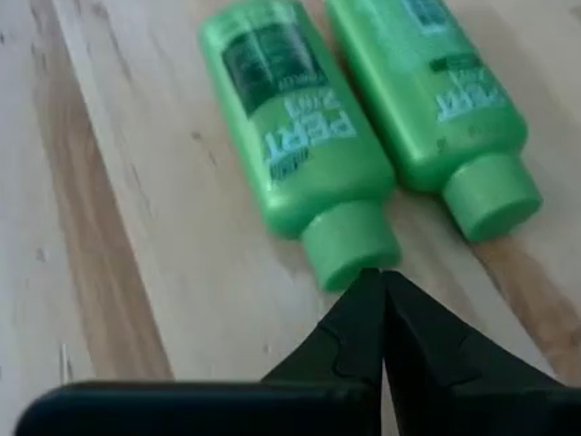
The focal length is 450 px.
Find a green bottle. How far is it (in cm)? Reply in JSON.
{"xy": [317, 167], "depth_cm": 10.9}
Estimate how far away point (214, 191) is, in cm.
13.6
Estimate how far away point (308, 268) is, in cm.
12.5
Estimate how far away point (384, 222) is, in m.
0.11
